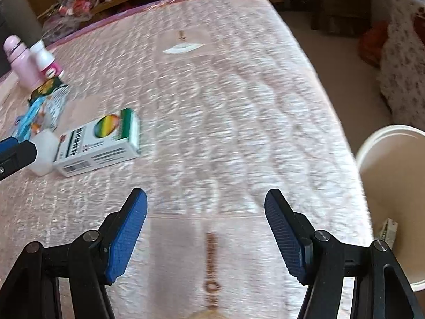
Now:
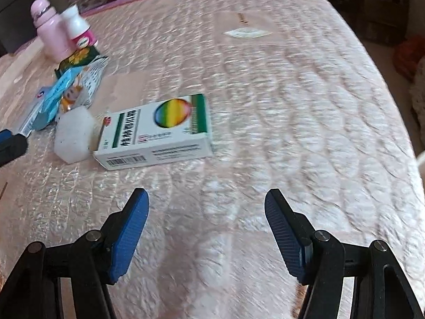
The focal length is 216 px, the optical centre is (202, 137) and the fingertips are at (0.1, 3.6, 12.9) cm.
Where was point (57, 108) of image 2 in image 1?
[30, 132]
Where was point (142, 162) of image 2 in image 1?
[88, 167]
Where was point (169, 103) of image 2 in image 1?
[105, 118]
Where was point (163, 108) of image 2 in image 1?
[100, 123]
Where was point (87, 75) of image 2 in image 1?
[51, 102]
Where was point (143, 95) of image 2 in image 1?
[94, 114]
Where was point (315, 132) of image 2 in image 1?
[228, 126]
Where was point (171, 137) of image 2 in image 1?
[103, 144]
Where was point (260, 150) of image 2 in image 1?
[177, 147]
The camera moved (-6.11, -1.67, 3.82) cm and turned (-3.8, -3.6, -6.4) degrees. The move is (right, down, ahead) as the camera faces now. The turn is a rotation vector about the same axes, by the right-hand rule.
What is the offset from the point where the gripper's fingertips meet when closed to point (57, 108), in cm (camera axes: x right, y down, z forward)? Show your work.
Same point in image 1: (30, 132)
Lens distortion: too large to triangulate
Depth by eye ~ 24.1 cm
Right of the camera ~ -19.5 cm
Down from the camera ~ -4.0 cm
Offset = (right, down, depth) - fingertips = (-19.5, -4.0, 24.1) - (0.1, 3.6, 12.9) = (-19.6, -7.6, 11.2) cm
Between the fingers? no
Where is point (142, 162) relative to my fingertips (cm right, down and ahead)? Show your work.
Same point in image 1: (88, 167)
Lens distortion: too large to triangulate
Depth by eye ~ 18.2 cm
Right of the camera ~ -5.3 cm
Down from the camera ~ 2.1 cm
Offset = (right, down, depth) - fingertips = (-5.3, 2.1, 18.2) - (0.1, 3.6, 12.9) = (-5.4, -1.5, 5.3) cm
Between the fingers? no
